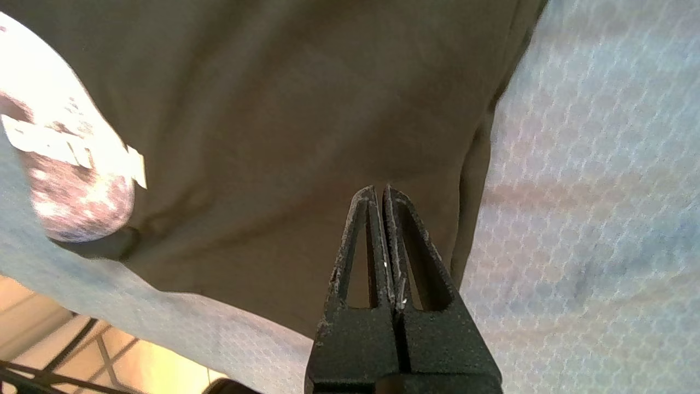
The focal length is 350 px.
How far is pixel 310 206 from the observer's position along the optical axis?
0.16 meters

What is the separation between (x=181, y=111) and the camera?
0.512ft

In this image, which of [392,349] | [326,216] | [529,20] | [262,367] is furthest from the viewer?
[262,367]

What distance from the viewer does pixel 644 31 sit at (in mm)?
114

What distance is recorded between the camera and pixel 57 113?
0.17 m

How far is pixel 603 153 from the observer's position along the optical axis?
0.13 m

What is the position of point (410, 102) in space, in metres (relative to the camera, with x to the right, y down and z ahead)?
(0.021, -0.034, 0.127)

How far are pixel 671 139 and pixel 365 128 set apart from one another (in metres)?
0.11

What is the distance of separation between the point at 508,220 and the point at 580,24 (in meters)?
0.08

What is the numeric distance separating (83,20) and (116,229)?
10.8 cm

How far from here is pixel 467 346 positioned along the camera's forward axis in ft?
0.24

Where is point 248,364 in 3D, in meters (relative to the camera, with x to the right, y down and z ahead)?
(-0.072, 0.116, 0.245)

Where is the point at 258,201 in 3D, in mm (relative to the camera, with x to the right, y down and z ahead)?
(-44, 1, 166)

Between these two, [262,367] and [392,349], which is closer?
[392,349]

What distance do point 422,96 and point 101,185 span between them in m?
0.18

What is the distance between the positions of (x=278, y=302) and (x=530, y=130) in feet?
0.49

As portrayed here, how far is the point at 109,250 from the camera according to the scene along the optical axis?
0.675ft

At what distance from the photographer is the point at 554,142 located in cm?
13.3

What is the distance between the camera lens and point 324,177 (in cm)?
14.9

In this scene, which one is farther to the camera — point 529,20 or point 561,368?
point 561,368

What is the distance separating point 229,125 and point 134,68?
4.9 centimetres

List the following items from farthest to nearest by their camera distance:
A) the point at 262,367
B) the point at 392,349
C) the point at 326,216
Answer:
the point at 262,367, the point at 326,216, the point at 392,349

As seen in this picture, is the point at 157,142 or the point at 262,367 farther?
the point at 262,367
